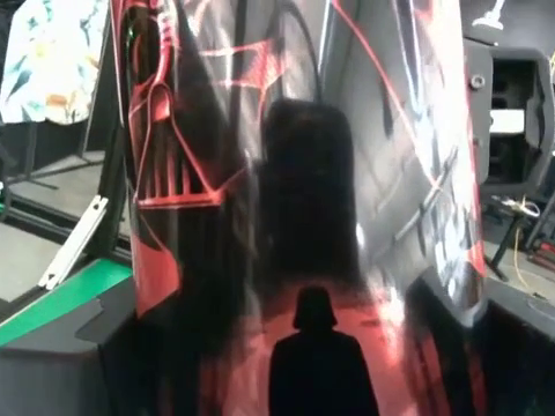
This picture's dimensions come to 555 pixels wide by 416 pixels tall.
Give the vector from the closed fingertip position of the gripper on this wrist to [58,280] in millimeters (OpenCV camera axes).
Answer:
(-322, 85, 422)

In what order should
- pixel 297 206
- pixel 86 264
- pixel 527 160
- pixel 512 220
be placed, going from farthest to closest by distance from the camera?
1. pixel 512 220
2. pixel 86 264
3. pixel 527 160
4. pixel 297 206

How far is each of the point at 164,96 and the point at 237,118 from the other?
1.4cm

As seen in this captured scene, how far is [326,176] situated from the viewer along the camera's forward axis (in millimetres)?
61

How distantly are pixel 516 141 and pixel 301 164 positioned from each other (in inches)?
5.79

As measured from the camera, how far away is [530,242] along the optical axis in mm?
4450

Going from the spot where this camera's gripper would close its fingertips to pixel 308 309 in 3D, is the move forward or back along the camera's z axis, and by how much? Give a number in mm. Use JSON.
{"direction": "back", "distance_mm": 48}

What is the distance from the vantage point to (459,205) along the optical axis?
0.067 meters

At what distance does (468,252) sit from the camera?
0.221 feet

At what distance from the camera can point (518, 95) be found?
0.538 ft

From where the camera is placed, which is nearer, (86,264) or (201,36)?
(201,36)

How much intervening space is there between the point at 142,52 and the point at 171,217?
2.9 cm

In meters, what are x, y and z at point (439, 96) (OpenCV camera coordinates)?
(0.029, -0.020, 0.066)

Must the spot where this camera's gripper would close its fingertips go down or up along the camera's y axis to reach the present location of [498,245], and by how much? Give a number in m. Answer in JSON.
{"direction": "down", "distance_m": 0.430}

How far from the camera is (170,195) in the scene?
6.4 centimetres

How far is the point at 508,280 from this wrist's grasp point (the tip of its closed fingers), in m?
4.322

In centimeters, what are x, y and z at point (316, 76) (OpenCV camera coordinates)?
(0.6, -2.2, 6.2)

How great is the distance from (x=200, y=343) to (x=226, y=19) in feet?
0.177

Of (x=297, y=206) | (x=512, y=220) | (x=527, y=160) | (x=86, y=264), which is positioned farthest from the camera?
(x=512, y=220)

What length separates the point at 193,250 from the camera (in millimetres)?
63

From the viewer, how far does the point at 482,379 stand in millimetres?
68

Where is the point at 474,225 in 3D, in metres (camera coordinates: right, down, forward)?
(0.036, 0.003, 0.069)

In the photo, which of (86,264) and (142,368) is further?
(86,264)

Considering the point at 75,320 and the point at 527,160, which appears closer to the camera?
the point at 75,320

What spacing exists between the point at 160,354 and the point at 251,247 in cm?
2.5

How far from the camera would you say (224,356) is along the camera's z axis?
6.2cm

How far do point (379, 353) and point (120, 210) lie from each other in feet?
1.990
